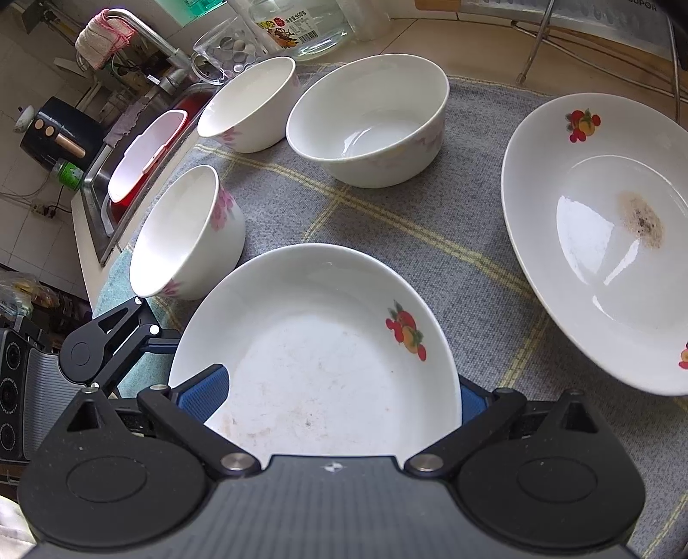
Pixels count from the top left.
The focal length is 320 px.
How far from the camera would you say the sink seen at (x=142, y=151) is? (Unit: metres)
Around 0.503 m
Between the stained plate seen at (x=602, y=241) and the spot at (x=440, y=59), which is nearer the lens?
The stained plate seen at (x=602, y=241)
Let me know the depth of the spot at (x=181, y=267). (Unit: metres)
Around 0.178 m
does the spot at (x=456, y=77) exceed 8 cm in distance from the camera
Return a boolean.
True
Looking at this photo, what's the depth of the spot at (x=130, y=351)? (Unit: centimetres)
Around 18.1 cm
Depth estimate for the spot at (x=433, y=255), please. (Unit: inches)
Around 6.8 in
